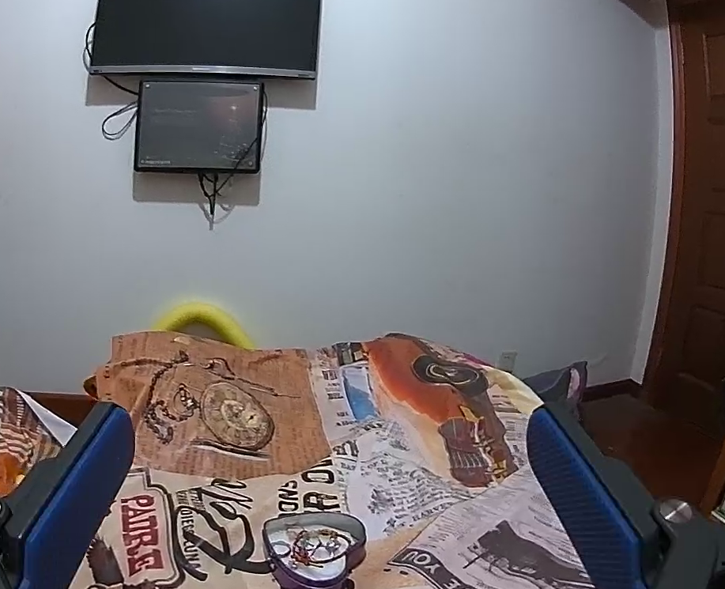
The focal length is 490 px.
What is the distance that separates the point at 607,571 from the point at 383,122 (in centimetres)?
165.5

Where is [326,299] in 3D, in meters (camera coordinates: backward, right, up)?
(-1.689, -0.123, -0.016)

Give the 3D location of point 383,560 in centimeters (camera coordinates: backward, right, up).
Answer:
(-42.8, 2.4, -26.3)

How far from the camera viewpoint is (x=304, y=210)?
1.59m

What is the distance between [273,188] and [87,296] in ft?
2.40

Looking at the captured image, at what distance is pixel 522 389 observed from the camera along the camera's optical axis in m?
0.93

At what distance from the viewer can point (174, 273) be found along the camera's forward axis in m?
1.51

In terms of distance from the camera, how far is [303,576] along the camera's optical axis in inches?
14.88

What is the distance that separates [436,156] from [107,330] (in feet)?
4.28

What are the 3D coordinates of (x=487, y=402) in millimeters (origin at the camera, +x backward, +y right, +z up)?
(-867, 233, -200)

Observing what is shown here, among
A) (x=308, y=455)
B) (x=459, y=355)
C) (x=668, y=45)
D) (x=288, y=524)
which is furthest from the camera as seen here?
(x=668, y=45)

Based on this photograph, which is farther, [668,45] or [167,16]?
[668,45]

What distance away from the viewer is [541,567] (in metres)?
0.40

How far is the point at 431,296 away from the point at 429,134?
1.940 feet

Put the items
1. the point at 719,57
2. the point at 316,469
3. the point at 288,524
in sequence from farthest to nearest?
1. the point at 719,57
2. the point at 316,469
3. the point at 288,524

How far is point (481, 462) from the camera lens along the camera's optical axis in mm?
668

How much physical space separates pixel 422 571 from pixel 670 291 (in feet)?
7.05

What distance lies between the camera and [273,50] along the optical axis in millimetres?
1372

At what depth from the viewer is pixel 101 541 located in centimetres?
38.7

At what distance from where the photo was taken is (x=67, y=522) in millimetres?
76

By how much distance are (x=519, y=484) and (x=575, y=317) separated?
1.67 meters

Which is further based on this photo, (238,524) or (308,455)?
(308,455)

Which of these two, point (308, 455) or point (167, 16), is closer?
point (308, 455)
